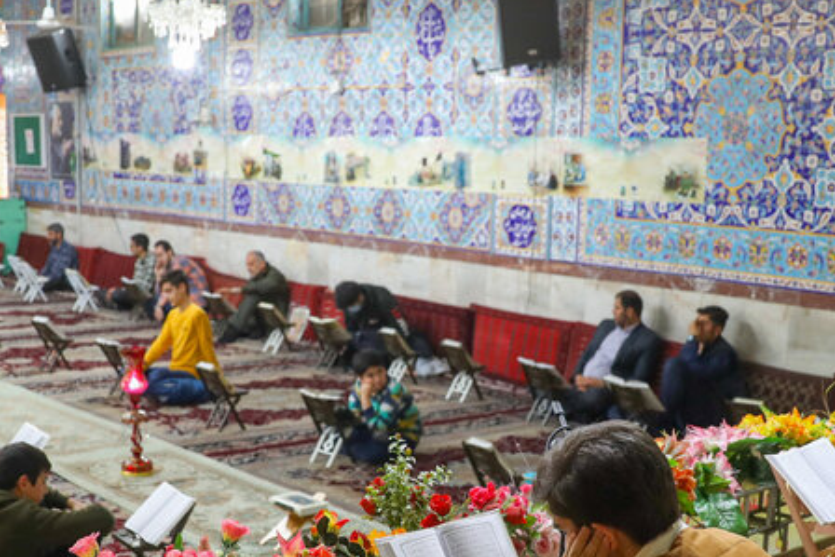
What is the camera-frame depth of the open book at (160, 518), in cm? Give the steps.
Edges: (176, 487), (135, 543)
True size parallel to the image plane ≈ 26.1 cm
Apparent size = √((176 - 135)² + (543 - 487)²) = 69 px
Focal length ≈ 1270 px
Depth = focal length × true size / apparent size = 1270 × 26.1 / 69 = 480.4 cm
